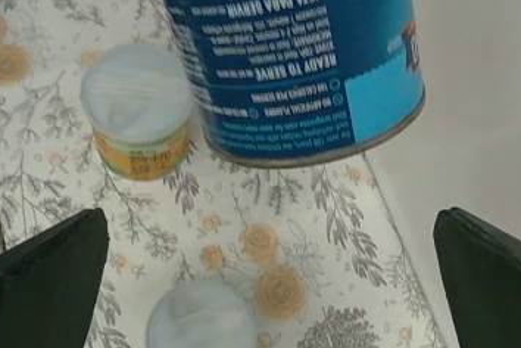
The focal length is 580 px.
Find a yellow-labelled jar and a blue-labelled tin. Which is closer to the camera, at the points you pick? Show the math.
Yellow-labelled jar: at (137, 101), depth ≈ 38.8 cm
Blue-labelled tin: at (296, 36), depth ≈ 16.7 cm
Comparison: 16.7 < 38.8
Closer to the camera: blue-labelled tin
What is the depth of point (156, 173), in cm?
44.4
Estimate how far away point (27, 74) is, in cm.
47.5
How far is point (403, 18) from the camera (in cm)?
18.0
